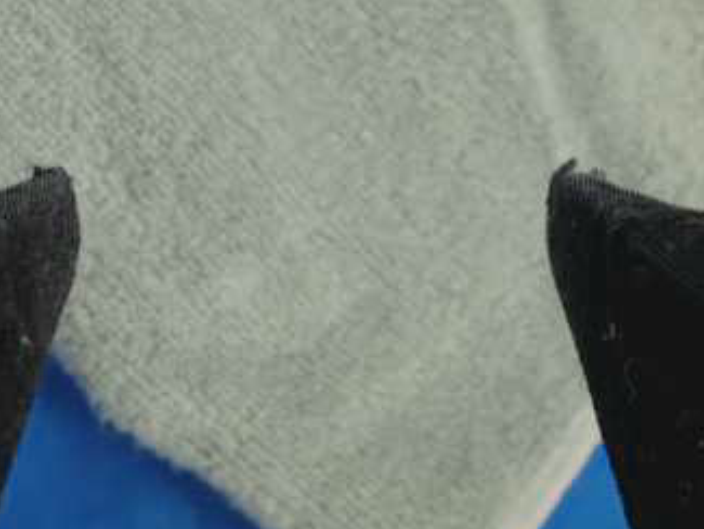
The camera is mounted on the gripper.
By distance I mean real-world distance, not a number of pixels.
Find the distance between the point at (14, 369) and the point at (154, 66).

~12.3 centimeters

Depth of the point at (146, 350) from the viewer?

~25.5 centimeters

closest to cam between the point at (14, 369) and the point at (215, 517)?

the point at (14, 369)

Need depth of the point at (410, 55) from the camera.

~27.4 centimeters

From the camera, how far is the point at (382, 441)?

~26.9 centimeters

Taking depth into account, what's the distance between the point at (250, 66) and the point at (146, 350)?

~5.7 centimeters

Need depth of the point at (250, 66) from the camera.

~26.3 centimeters

